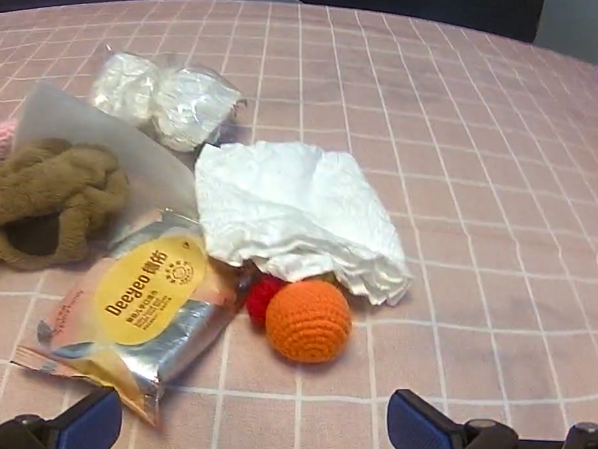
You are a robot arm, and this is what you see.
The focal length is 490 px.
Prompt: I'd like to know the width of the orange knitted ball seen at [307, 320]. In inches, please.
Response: The orange knitted ball seen at [307, 320]: about 1.7 in.

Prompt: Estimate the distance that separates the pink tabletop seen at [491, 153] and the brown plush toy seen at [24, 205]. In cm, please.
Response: Looks like 36.7 cm.

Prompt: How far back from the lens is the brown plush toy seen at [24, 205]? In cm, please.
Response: Somewhere near 24.8 cm.

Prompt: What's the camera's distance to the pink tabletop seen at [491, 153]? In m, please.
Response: The depth is 0.382 m.

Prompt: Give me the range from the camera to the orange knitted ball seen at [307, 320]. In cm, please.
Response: About 22.6 cm.

